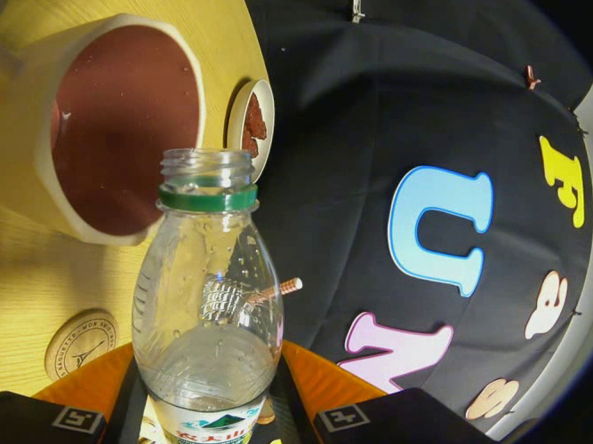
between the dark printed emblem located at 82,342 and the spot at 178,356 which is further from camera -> the dark printed emblem located at 82,342
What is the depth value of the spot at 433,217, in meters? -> 0.598m
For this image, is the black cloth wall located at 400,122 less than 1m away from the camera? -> yes
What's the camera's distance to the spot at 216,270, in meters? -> 0.087m
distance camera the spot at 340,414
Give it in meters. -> 0.072m
